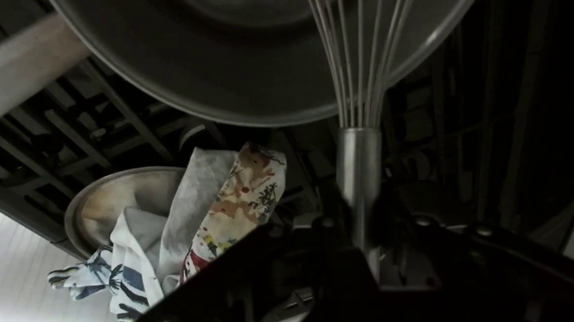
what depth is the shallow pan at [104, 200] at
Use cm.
35.5 centimeters.
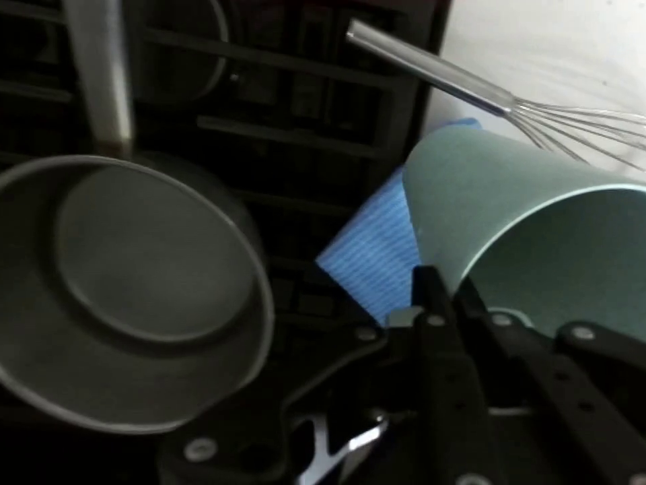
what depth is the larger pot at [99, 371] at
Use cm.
39.1 centimeters.
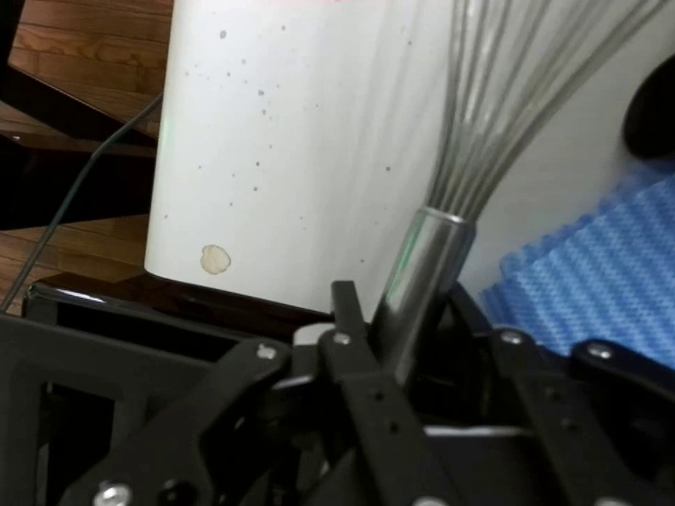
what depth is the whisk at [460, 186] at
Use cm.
15.1 centimeters.
